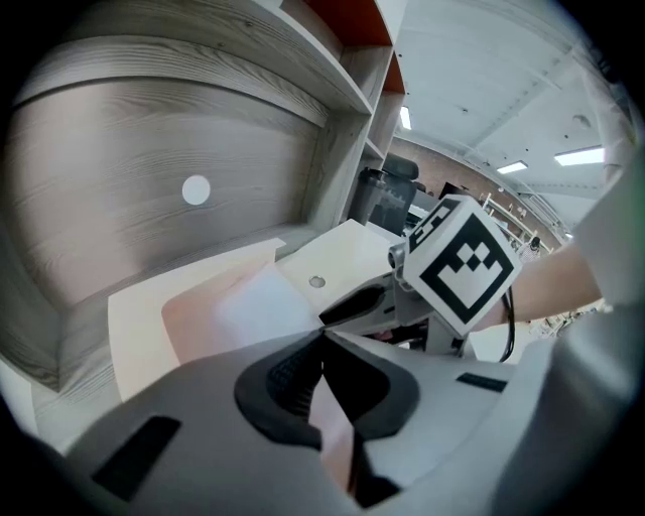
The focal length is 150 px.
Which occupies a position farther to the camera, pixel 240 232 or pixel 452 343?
pixel 240 232

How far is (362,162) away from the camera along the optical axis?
1.765 feet

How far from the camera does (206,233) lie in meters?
0.250

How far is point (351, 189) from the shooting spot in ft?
1.714

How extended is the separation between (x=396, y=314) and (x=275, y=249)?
0.612ft

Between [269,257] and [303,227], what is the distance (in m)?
0.229

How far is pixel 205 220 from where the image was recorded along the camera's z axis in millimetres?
237

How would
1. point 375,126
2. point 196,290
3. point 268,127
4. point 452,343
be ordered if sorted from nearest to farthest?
point 452,343, point 196,290, point 268,127, point 375,126

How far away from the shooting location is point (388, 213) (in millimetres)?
1100

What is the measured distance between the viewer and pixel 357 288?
0.183 m

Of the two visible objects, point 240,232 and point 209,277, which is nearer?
point 209,277

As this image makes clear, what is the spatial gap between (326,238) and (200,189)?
0.914 ft

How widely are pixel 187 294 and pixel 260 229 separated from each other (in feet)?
0.892

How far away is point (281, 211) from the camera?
40.4cm

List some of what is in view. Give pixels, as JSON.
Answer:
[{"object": "envelope", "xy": [151, 312]}, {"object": "sheet", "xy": [262, 302]}]

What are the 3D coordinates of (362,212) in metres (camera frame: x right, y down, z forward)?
(0.137, -0.154, 0.499)

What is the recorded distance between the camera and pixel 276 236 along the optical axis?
37.0 cm

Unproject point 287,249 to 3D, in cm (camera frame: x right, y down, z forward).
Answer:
(-7.6, -1.7, 33.2)
